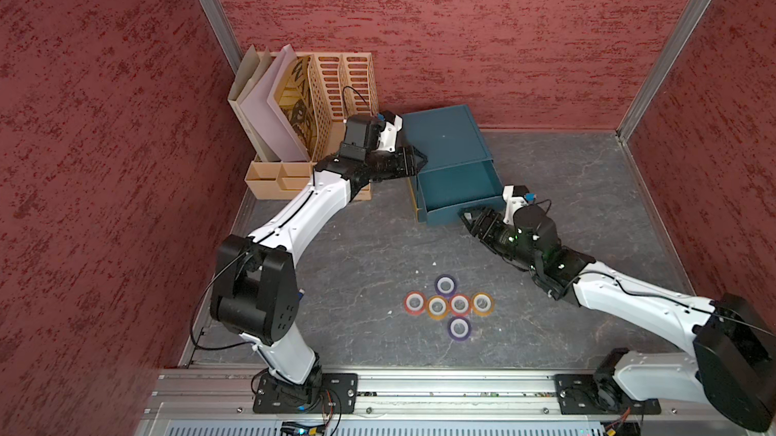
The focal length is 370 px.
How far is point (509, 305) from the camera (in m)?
0.878
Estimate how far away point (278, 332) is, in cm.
47.7
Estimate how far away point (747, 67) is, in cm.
79.6
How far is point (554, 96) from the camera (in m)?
1.170
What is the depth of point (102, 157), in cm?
63.3
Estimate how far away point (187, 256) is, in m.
0.856
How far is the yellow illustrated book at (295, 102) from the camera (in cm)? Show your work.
Endpoints: (291, 61), (299, 143)
Real size ~ 22.5 cm
Size in pixels = sqrt((299 - 291)**2 + (143 - 61)**2) = 82 px
Depth = focal length * real size / size in pixels = 370 * 22.5 / 82 = 101.5 cm
